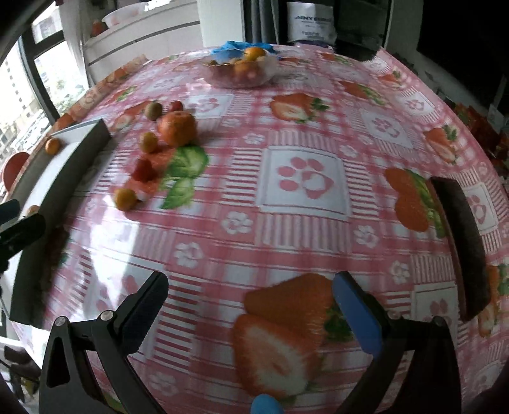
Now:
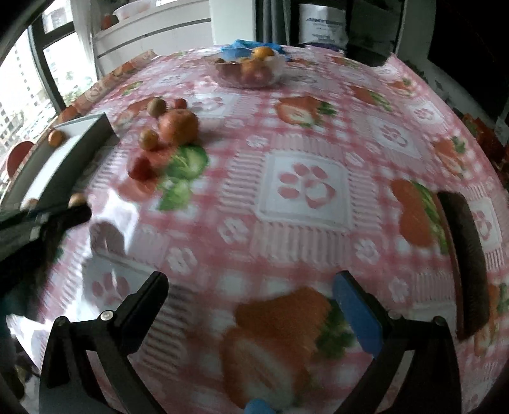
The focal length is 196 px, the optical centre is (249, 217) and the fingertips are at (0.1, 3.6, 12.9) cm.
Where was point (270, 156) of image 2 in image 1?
[268, 152]
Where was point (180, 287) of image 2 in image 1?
[188, 281]
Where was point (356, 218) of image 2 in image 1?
[354, 206]
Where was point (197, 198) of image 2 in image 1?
[199, 195]
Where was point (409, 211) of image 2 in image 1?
[405, 198]
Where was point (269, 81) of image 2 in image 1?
[262, 80]
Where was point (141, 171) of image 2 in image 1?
[143, 173]
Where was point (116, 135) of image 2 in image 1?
[115, 140]
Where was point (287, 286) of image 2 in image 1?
[292, 272]
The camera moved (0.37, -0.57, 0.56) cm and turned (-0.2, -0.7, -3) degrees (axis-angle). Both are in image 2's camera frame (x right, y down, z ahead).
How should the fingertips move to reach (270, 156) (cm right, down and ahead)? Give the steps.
In image 1: (268, 152)
Lens distortion: small
Corrected for the turn = (268, 152) rotated by (0.2, 0.7, 3) degrees = (274, 152)
Disparity in x = 274 - 270 = 4 px, too small to triangulate
Depth by eye ≈ 16.7 cm
Right of the camera ≈ 1.9 cm
Down from the camera ≈ -5.4 cm
From the fingertips = (right, down, depth) - fingertips = (1.9, -5.4, 16.7) - (0.1, 3.6, 12.9) = (1.8, -9.0, 3.8) cm
Between the fingers? no
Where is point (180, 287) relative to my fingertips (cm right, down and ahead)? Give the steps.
In image 1: (188, 281)
Lens distortion: too large to triangulate
Depth by eye ≈ 11.5 cm
Right of the camera ≈ -4.4 cm
Down from the camera ≈ 4.5 cm
From the fingertips = (right, down, depth) - fingertips = (-4.4, 4.5, 11.5) - (0.1, 3.6, 12.9) = (-4.5, 0.9, -1.4) cm
Between the fingers? maybe
